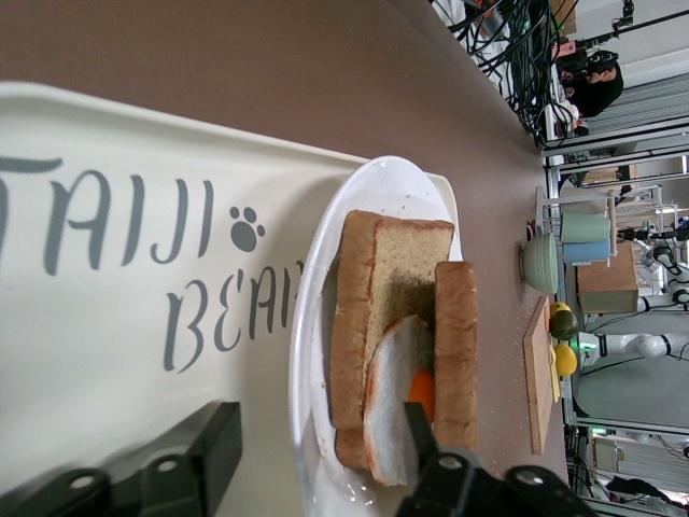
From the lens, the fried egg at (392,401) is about 21.2 centimeters away.
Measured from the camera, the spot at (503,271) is 65.9 centimeters away.
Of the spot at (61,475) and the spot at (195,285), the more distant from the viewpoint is the spot at (195,285).
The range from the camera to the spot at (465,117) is 52.2 centimeters.
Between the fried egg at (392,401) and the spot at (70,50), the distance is 19.2 centimeters.
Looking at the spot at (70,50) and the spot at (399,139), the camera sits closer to the spot at (70,50).
